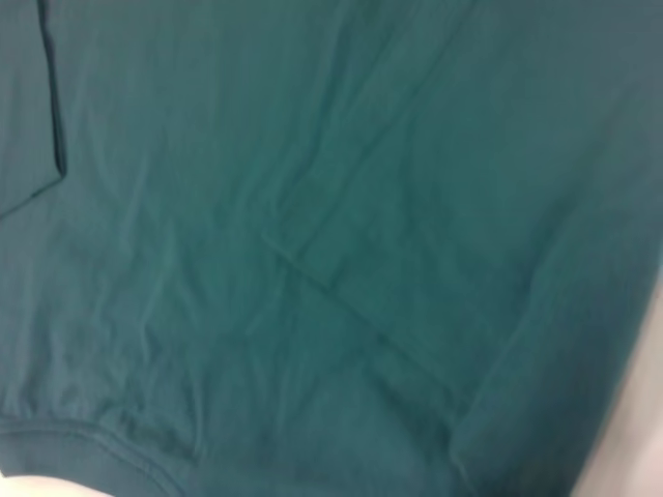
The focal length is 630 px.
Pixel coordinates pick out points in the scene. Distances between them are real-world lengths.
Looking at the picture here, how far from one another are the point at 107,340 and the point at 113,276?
3.2 cm

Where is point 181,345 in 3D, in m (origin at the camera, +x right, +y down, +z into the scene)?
(-0.074, 0.045, 0.299)

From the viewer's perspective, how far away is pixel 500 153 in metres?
0.23

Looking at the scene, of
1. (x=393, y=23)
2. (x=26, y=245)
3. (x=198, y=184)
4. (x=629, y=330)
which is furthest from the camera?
(x=26, y=245)

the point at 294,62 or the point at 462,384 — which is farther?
the point at 294,62

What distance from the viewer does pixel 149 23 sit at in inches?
13.11

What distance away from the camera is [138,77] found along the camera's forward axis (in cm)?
33.0

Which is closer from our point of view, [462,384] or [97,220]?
[462,384]

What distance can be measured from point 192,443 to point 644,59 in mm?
243

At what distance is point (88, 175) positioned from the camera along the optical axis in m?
0.34

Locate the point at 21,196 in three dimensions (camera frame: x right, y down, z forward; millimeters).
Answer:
(-180, -31, 361)

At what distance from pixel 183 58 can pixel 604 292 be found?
0.22 metres

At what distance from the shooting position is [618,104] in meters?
0.21

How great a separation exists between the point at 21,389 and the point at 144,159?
144 millimetres

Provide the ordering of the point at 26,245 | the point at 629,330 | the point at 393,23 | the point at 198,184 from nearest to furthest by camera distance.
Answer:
1. the point at 629,330
2. the point at 393,23
3. the point at 198,184
4. the point at 26,245

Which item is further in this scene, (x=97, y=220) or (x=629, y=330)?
(x=97, y=220)

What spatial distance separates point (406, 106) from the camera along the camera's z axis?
0.25 metres

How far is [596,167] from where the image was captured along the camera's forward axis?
22.2 centimetres

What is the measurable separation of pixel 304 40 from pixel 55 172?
16.5 centimetres

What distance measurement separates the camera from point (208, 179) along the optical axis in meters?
0.30

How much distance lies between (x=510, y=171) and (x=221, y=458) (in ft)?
0.58

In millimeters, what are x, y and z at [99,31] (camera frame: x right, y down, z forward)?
(-132, -122, 353)

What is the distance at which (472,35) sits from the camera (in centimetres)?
23.9
